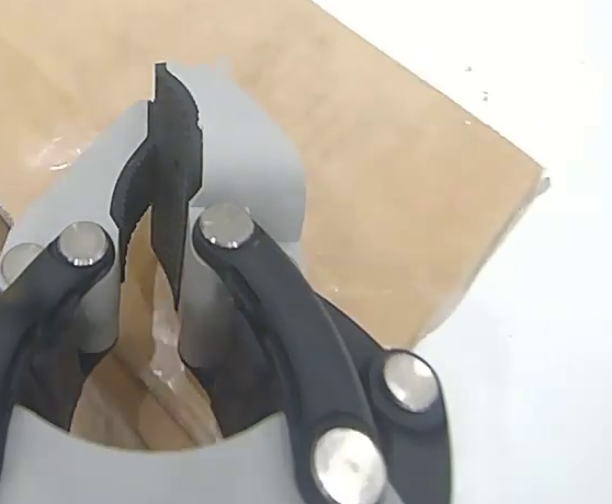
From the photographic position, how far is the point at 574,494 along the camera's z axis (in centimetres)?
32.2

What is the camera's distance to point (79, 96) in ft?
0.468

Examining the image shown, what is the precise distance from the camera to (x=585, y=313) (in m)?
0.343

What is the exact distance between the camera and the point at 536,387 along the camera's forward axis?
1.081 ft

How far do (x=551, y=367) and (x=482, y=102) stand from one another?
0.155m

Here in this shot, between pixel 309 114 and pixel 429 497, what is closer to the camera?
pixel 429 497

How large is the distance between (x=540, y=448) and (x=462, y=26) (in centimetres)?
25.1

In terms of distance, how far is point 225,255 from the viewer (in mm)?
83

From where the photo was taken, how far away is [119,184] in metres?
0.095

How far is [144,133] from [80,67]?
0.060 metres

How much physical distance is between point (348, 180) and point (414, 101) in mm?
34

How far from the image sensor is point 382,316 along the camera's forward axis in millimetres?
146

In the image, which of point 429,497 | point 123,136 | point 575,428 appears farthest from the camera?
point 575,428

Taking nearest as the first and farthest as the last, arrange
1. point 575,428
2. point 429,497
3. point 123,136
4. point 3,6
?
point 429,497 → point 123,136 → point 3,6 → point 575,428

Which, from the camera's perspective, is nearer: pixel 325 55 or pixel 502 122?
pixel 325 55

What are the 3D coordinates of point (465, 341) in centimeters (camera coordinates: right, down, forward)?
(8.0, 4.6, 32.7)

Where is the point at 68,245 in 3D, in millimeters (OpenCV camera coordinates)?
(-37, 1, 80)

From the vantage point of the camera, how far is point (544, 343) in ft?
1.100

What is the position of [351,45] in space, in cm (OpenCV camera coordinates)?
(1.5, -6.3, 16.6)

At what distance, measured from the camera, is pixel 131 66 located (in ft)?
0.489

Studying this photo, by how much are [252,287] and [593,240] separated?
0.321 meters

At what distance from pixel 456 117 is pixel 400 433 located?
11.2cm

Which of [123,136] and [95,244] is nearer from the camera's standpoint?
[95,244]
